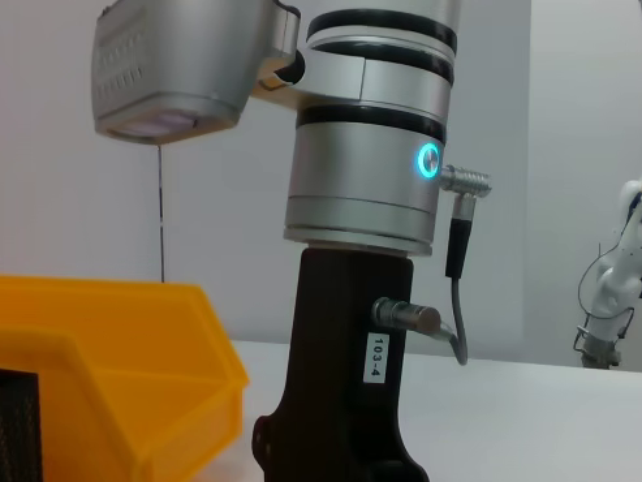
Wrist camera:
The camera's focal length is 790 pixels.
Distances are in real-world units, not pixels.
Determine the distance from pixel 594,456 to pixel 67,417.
about 14 in
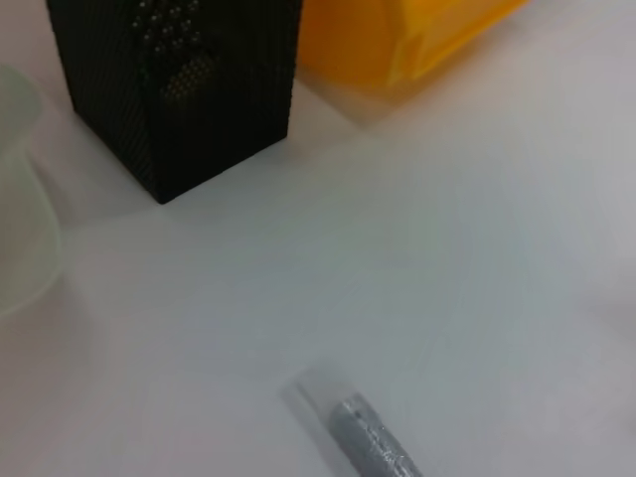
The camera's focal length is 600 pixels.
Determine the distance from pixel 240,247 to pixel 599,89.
about 9 in
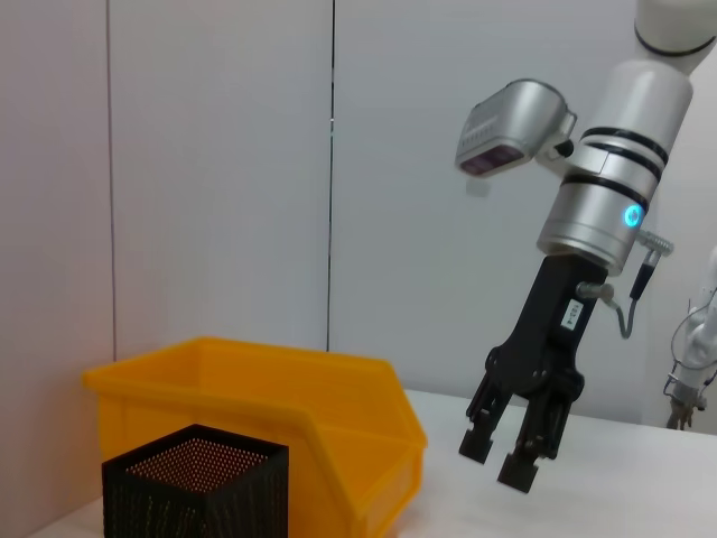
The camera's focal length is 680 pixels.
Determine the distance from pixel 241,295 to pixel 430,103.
about 14 in
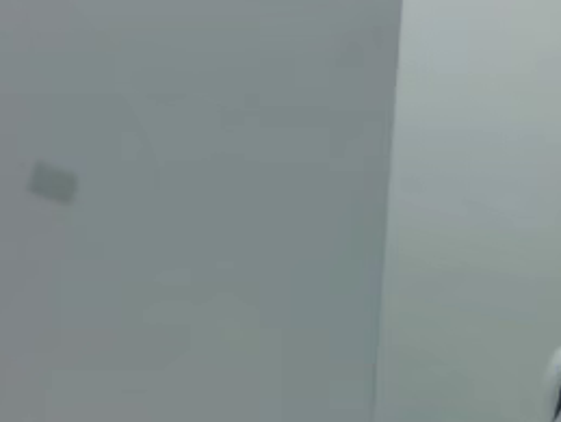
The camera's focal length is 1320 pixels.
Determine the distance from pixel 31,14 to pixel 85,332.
about 8 in
